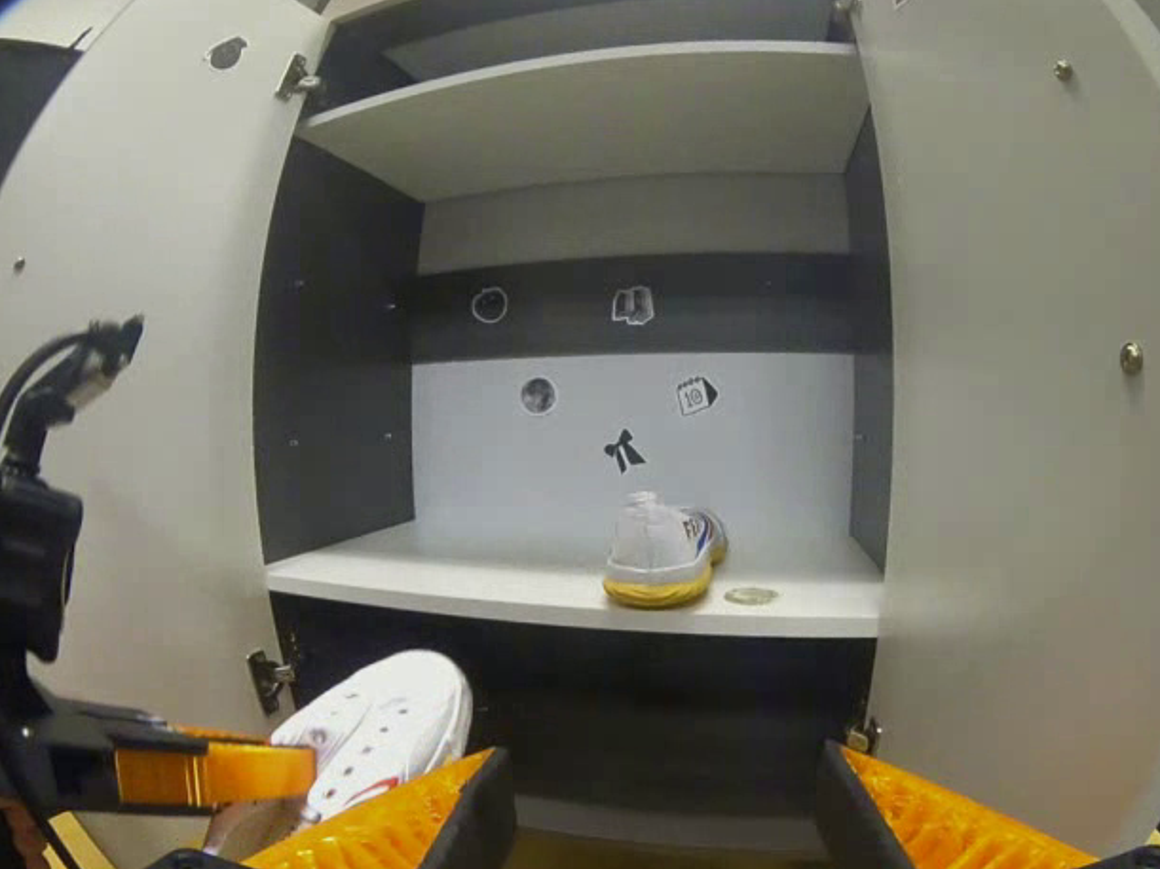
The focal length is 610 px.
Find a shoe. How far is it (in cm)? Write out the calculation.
Pixel: (669, 551)
Endpoints: (613, 540), (711, 571)
Size in the image = √((711 - 613)² + (571 - 540)²) = 103 px
Actual size ≈ 6.3 cm
Depth = focal length · actual size / size in the image = 610 · 6.3 / 103 = 37.3 cm
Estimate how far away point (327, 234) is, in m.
0.447
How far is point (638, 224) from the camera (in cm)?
58.2
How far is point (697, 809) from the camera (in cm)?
40.5
